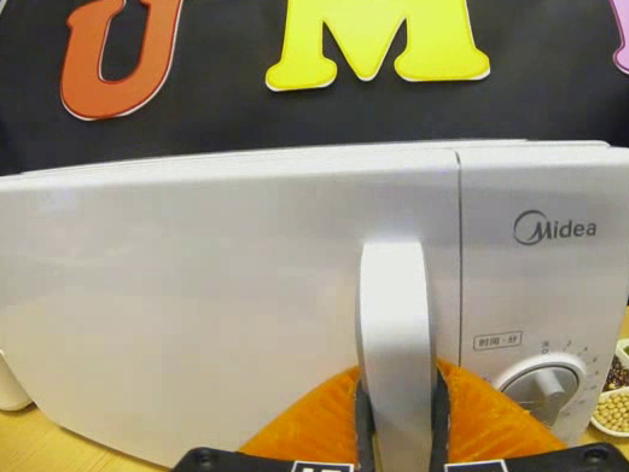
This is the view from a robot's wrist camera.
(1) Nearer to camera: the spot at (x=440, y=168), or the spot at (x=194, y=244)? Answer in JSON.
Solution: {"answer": "spot at (x=440, y=168)"}
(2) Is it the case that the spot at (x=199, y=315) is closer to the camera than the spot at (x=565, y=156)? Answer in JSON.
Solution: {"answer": false}
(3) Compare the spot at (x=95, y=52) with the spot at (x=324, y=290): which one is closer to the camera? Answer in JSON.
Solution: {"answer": "spot at (x=324, y=290)"}
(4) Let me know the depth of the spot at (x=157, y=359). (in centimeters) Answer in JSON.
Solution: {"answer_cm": 15.4}
